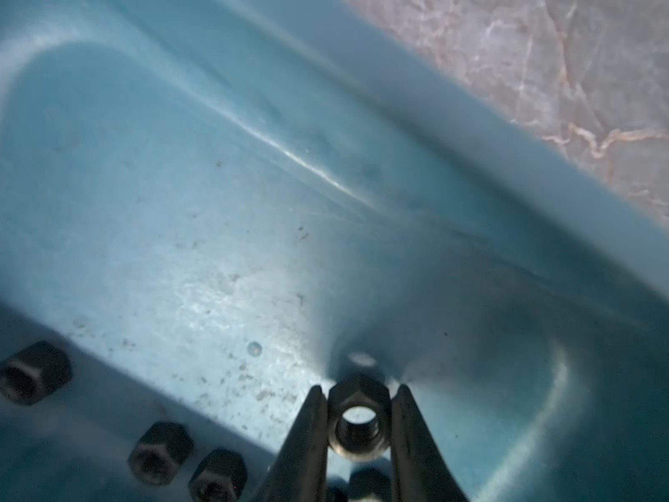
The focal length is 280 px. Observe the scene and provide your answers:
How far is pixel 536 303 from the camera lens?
9.1cm

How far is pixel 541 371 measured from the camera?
3.75 inches

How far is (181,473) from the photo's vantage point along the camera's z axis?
119mm

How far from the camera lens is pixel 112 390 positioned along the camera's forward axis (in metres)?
0.114

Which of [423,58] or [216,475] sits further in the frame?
[216,475]

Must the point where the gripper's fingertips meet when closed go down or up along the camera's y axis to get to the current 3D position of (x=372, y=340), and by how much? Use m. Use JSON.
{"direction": "up", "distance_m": 0.020}

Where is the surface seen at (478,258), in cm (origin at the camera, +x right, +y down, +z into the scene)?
(4.7, 0.2, 8.9)

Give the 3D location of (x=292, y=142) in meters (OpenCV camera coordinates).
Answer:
(-0.013, -0.031, 0.086)

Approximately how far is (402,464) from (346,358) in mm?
38

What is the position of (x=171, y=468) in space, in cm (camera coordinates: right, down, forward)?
(-6.0, 7.5, 11.0)

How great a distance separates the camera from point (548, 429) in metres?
0.097

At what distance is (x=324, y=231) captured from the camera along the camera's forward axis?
91 millimetres

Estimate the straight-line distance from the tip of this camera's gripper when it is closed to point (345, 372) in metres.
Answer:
0.011

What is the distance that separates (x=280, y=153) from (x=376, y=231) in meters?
0.038

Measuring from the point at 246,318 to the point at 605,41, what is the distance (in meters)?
0.136

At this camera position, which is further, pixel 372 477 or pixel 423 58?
pixel 372 477

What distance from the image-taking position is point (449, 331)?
0.094 metres

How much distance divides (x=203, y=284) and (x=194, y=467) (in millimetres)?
74

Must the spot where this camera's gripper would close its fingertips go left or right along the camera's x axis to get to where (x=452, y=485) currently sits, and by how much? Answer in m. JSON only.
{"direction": "right", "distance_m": 0.017}

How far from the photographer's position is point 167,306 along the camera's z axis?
0.103 metres

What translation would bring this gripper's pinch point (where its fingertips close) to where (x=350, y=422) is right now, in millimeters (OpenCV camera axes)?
(-1, 7, 4)

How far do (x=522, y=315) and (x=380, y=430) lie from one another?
0.196 ft

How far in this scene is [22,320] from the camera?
0.362 ft

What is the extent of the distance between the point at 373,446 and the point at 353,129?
0.095m

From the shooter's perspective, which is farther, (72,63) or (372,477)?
(372,477)
